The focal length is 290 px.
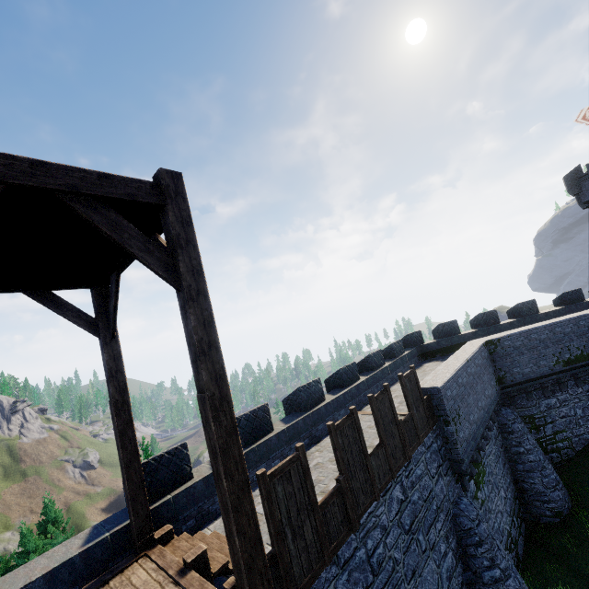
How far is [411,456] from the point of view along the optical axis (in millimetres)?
8578

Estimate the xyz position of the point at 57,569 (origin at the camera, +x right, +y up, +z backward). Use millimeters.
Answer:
(-4454, -5163, -5535)

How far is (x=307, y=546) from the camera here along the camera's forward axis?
5.39m

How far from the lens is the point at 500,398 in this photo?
1645 cm

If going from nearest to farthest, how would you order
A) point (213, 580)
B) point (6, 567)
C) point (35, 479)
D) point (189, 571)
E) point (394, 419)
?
point (189, 571) < point (213, 580) < point (394, 419) < point (6, 567) < point (35, 479)

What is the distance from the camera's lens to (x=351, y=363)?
1434 centimetres

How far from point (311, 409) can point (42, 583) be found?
321 inches

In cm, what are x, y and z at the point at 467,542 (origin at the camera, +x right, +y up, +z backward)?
(544, -782, -929)

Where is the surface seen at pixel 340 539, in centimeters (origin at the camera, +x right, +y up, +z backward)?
(94, -495, -595)

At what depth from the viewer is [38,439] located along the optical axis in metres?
79.6

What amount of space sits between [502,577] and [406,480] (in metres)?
4.76

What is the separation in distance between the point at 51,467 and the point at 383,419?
333 ft

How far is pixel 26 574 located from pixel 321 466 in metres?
6.82

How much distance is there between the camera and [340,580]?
18.9 ft

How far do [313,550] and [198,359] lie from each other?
4596 millimetres

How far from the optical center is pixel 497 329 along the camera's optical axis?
2047cm

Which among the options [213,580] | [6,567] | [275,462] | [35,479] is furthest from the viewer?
[35,479]

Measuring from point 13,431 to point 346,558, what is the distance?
11007 centimetres

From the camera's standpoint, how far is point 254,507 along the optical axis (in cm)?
361

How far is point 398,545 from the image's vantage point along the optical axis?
730 cm

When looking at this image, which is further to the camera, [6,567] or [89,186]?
[6,567]

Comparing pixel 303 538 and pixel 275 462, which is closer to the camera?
pixel 303 538
